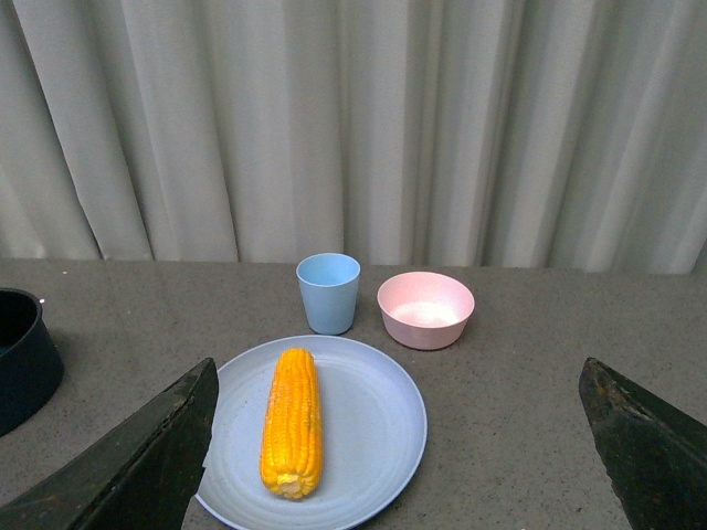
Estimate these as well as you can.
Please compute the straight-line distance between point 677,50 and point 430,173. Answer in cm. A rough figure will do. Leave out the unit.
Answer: 33
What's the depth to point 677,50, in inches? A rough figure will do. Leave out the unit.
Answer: 21
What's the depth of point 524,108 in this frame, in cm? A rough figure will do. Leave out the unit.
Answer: 61
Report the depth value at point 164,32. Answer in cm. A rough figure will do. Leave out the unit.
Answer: 53
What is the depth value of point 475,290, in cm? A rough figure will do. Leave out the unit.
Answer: 64
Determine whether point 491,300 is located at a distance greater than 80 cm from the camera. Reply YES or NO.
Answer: NO
